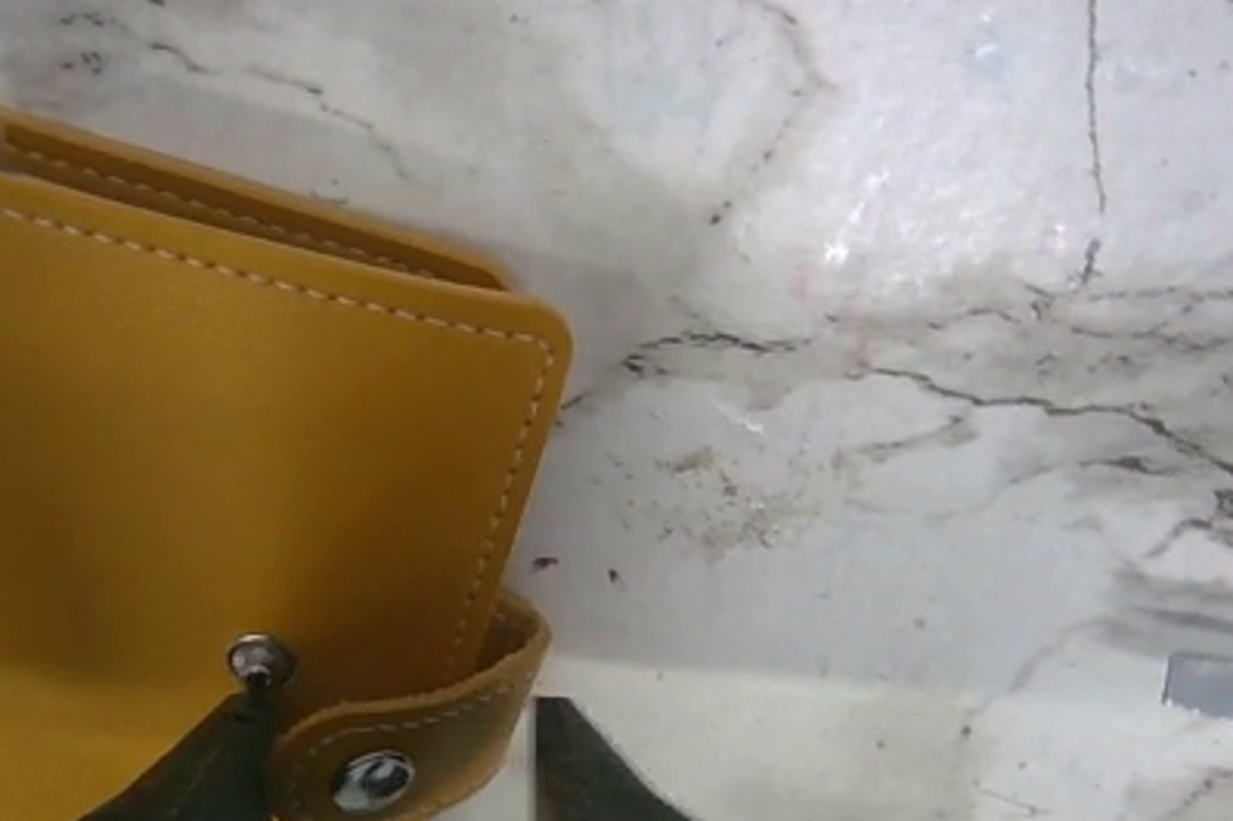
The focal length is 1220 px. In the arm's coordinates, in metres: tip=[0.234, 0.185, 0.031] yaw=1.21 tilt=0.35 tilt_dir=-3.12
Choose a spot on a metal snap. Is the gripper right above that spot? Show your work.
Metal snap: pixel (373, 782)
Going straight down, the gripper lands at: (402, 725)
Gap right in the image ≈ -0.002 m
Gap up in the image ≈ -0.001 m
Image right, in the arm's axes = (cos(yaw), sin(yaw)) = (cos(1.21), sin(1.21)) = (0.353, 0.936)
Image up, in the arm's axes = (-sin(yaw), cos(yaw)) = (-0.936, 0.353)
Move = gap right · image right + gap up · image up = -0.002 · (0.353, 0.936) + (-0.001) · (-0.936, 0.353) = (0.000, -0.002) m
Goal = tip + move = (0.234, 0.185) + (0.000, -0.002) = (0.234, 0.183) m
Length of the move = √(0.000² + (-0.002)²) = 0.002 m
Lined up (within 0.02 m)? 0.002 < 0.02, so yes
